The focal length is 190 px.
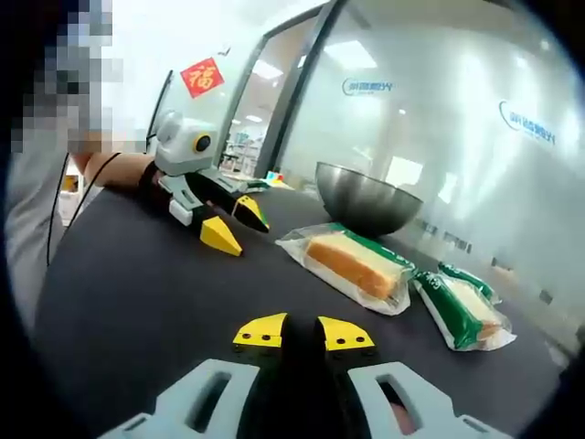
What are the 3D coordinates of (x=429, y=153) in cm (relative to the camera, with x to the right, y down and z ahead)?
(39.1, -21.6, 46.2)

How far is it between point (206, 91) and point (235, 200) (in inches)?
68.75

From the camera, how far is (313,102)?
0.802 metres

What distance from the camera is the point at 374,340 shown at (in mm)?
105

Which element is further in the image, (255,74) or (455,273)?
(255,74)

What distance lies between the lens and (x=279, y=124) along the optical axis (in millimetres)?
906

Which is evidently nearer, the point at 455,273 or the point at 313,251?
the point at 313,251

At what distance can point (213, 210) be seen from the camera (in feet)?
0.639

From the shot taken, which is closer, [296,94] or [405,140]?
[405,140]

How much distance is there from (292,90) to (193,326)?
42.77 inches

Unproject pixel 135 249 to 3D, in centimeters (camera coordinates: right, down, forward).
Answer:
(-14.2, 2.1, 12.1)

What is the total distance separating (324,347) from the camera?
0.073 meters

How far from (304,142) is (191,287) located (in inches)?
33.70

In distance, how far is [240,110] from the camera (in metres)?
1.489

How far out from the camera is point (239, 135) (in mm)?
1527

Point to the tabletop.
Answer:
(137,311)

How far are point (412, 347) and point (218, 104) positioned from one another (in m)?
1.933

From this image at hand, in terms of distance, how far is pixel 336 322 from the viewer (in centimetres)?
9.2
